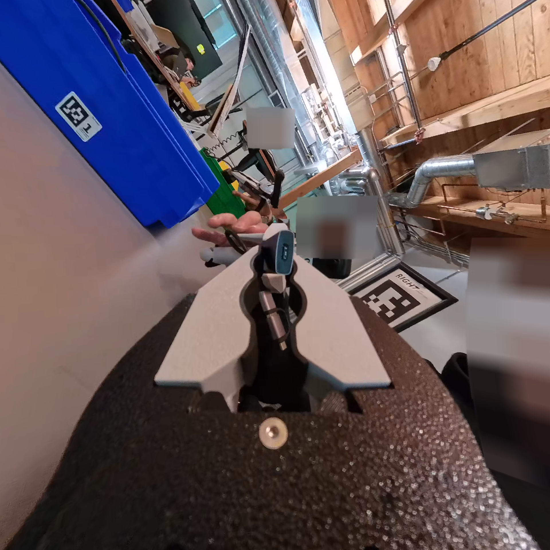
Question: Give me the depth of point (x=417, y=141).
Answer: 2.72 metres

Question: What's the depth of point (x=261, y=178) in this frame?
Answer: 4.69 metres

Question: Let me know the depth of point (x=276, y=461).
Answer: 0.05 metres

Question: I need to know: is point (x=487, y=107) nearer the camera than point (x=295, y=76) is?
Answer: Yes

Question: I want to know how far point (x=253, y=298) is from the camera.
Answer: 0.10 metres

